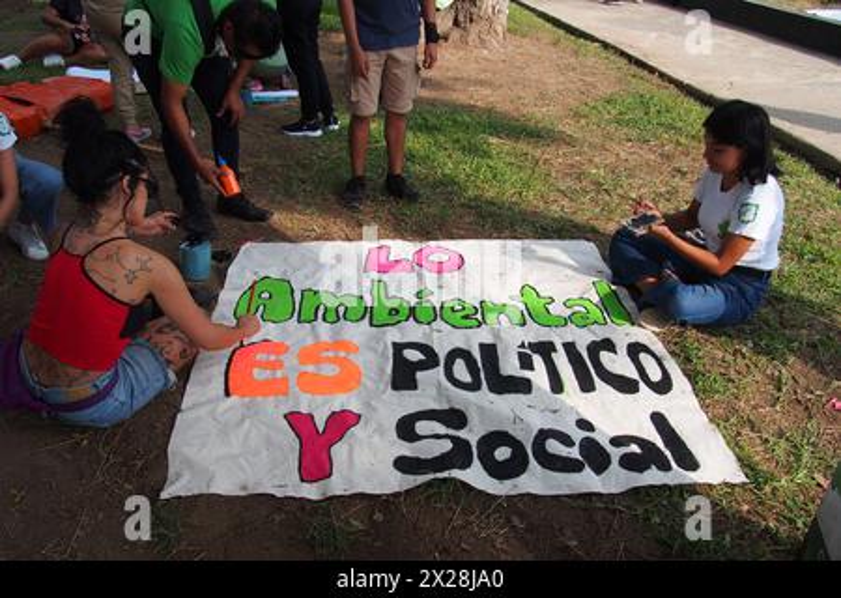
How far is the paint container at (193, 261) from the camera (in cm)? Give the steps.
Edges: (196, 242), (196, 282)
Real size ≈ 17.6 cm
Size in pixels = 282 - 242 = 40 px
Focal length ≈ 680 px
Distance = focal length × real size / size in pixels = 680 × 17.6 / 40 = 299.2 cm
